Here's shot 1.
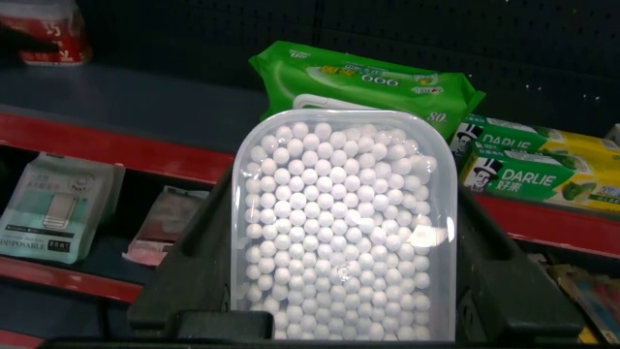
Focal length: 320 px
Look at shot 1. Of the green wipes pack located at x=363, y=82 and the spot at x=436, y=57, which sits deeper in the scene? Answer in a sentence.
The spot at x=436, y=57 sits farther back.

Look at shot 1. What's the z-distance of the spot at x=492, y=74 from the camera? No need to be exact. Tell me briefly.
55 cm.

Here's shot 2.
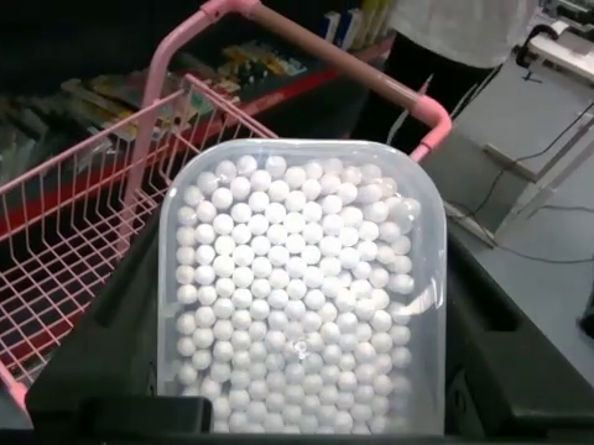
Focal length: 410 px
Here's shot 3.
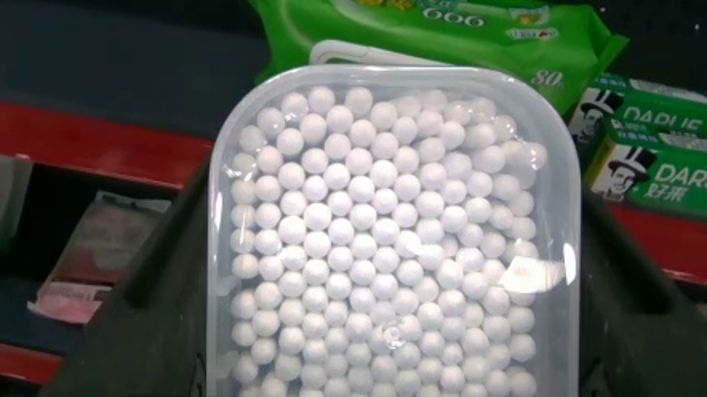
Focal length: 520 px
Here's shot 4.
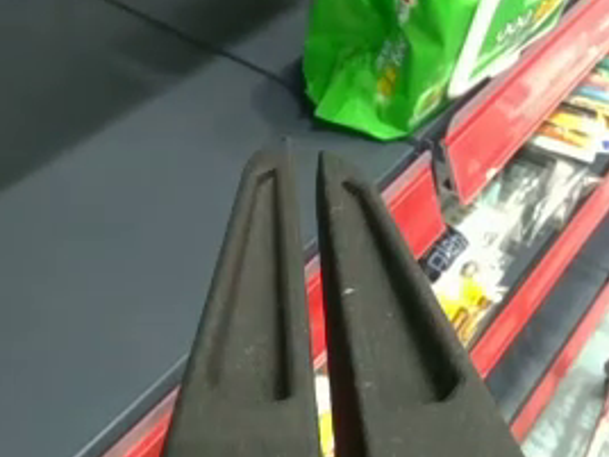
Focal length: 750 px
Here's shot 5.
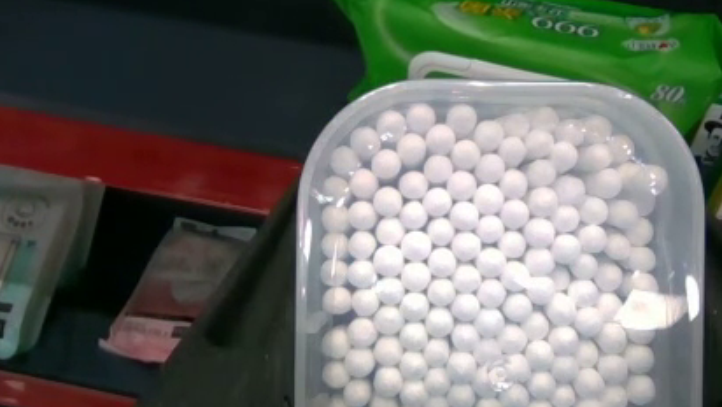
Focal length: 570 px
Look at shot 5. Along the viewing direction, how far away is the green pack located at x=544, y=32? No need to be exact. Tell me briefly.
Roughly 28 cm.

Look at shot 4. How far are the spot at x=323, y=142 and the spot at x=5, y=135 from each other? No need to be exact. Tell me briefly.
approx 17 cm

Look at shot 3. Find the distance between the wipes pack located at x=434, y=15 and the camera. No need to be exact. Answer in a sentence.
The camera is 29 cm from the wipes pack located at x=434, y=15.

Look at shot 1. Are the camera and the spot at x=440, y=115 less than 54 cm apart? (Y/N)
Y

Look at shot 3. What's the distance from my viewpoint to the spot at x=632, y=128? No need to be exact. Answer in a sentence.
It's roughly 34 cm from the lens.

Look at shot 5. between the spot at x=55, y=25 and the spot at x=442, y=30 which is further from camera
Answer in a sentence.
The spot at x=55, y=25 is deeper.

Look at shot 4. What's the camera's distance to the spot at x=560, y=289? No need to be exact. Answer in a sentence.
It's roughly 135 cm from the lens.

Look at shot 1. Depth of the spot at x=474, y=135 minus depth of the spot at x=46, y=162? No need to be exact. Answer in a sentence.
Depth difference is -34 cm.

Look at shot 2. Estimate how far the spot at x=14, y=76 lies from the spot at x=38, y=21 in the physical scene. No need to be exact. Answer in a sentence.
They're about 13 cm apart.

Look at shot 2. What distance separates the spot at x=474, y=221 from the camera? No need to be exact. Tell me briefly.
Roughly 191 cm.

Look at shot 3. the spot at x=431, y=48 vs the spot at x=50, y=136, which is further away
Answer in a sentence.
The spot at x=50, y=136 sits farther back.

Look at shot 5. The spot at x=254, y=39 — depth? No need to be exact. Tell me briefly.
47 cm, roughly.

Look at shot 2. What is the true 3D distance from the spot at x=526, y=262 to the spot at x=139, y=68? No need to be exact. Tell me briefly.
roughly 172 cm

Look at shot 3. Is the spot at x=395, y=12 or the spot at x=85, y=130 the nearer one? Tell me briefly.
The spot at x=395, y=12.

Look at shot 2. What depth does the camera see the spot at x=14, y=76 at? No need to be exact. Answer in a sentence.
The spot at x=14, y=76 sits about 84 cm away.

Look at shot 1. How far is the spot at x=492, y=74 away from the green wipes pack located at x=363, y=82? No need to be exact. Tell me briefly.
Roughly 39 cm in a straight line.

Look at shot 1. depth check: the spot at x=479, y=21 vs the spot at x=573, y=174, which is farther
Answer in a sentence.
The spot at x=479, y=21, it's more distant.

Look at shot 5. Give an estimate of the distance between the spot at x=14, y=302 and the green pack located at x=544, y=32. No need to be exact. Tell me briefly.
Around 70 cm.

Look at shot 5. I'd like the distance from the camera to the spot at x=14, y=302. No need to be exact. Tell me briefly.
Estimated at 73 cm.

